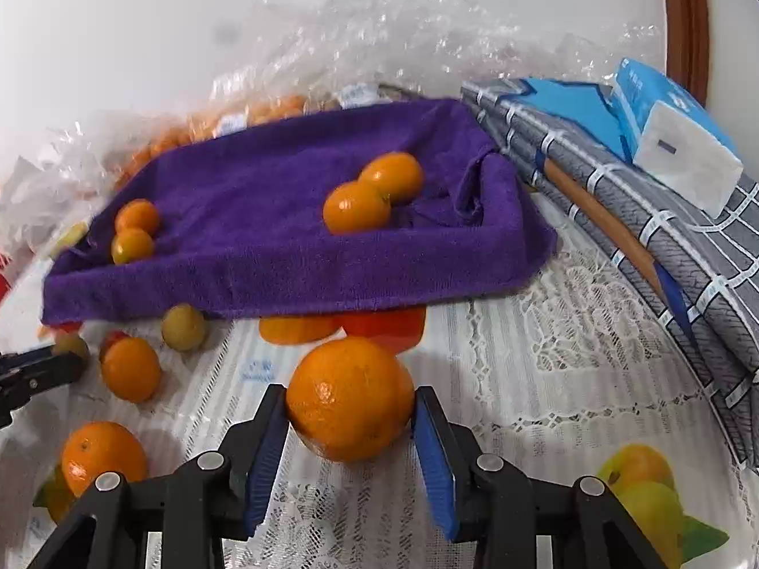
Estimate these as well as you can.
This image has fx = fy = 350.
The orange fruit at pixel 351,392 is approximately 38 mm in width.
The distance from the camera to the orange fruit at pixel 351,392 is 96 mm.
